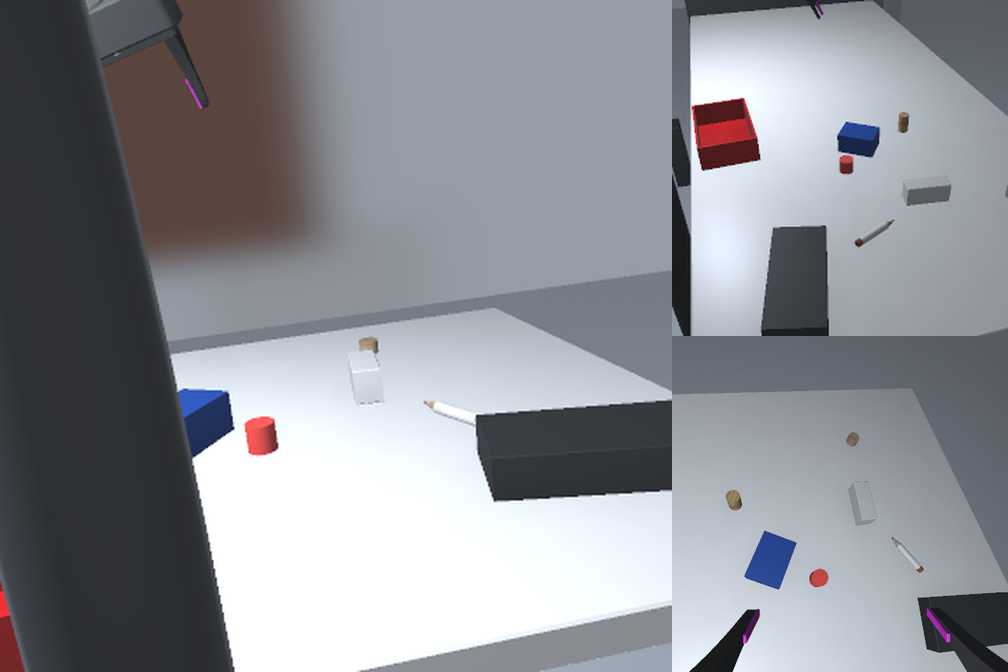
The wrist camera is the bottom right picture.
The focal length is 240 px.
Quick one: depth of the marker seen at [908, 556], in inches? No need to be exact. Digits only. 21
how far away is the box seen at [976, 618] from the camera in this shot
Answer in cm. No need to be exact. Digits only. 49
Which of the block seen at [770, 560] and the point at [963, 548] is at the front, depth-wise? block seen at [770, 560]
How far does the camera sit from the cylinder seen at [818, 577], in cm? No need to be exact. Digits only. 44
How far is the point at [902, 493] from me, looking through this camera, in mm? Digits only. 601
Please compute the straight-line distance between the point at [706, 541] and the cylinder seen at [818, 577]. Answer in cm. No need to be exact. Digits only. 22
